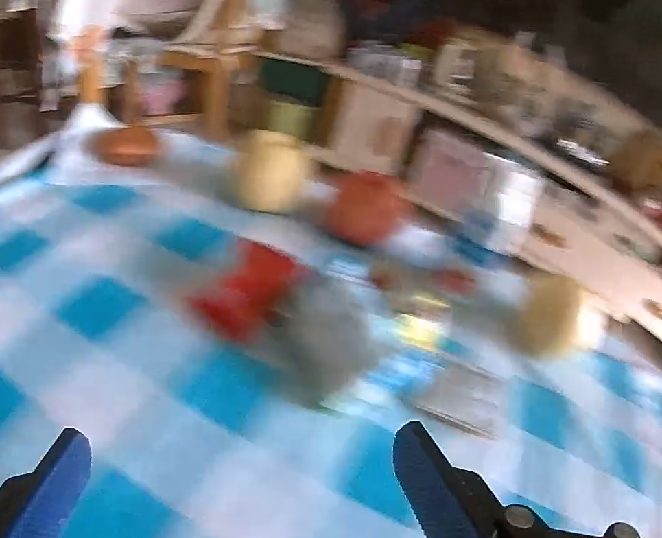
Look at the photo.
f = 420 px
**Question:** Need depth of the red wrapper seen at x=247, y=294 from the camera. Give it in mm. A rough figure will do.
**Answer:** roughly 276 mm

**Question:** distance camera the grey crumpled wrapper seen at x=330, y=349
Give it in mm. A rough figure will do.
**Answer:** roughly 248 mm

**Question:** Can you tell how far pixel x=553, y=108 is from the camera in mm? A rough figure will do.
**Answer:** roughly 1175 mm

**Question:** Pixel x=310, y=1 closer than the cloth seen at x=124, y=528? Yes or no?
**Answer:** no

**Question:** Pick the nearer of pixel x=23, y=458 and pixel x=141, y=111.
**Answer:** pixel x=23, y=458

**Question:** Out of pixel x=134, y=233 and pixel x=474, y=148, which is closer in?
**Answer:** pixel x=134, y=233

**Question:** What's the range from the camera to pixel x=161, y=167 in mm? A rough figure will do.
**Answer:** roughly 438 mm

